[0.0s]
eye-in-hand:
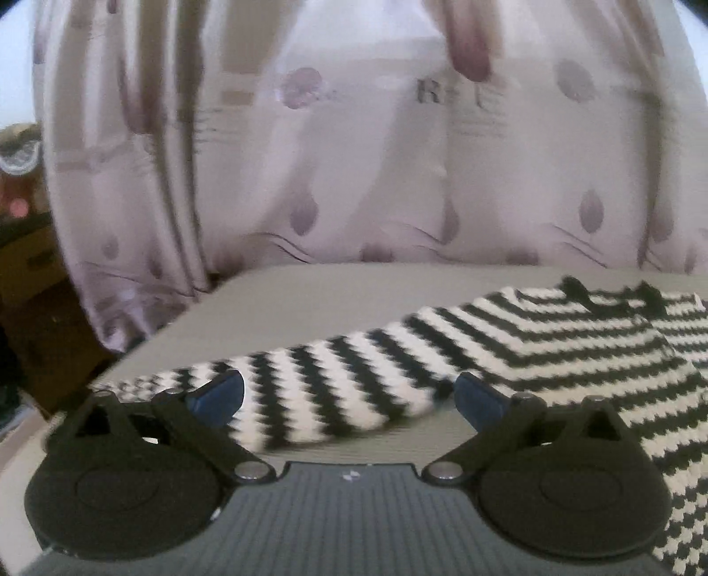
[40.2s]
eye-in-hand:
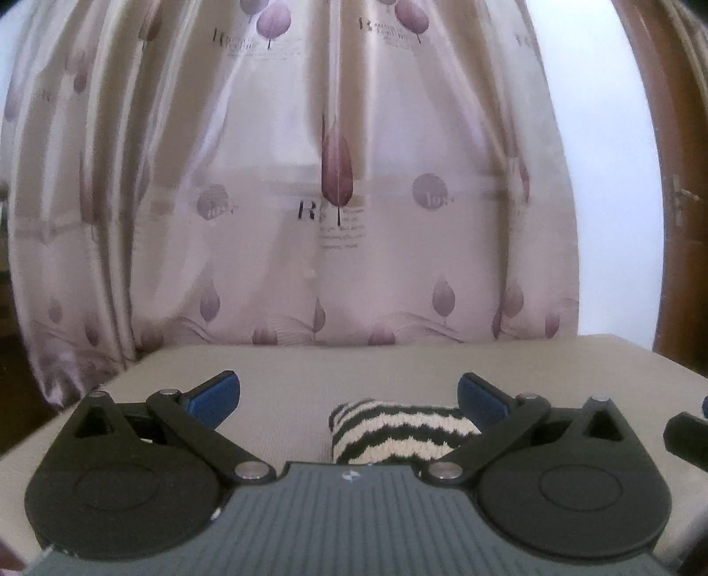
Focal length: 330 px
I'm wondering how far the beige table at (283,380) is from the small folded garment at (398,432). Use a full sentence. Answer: The small folded garment at (398,432) and the beige table at (283,380) sit about 34 centimetres from each other.
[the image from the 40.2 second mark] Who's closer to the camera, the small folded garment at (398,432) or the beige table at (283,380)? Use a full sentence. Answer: Of the small folded garment at (398,432) and the beige table at (283,380), the camera is closer to the small folded garment.
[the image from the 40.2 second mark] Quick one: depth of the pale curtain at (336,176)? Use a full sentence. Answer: From the lens, the pale curtain at (336,176) is about 60 centimetres away.
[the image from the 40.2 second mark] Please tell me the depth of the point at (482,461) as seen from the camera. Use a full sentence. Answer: The point at (482,461) appears at a camera distance of 6 centimetres.
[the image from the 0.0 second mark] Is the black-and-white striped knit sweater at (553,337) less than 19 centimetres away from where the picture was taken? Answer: No
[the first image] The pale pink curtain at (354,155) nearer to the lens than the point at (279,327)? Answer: No
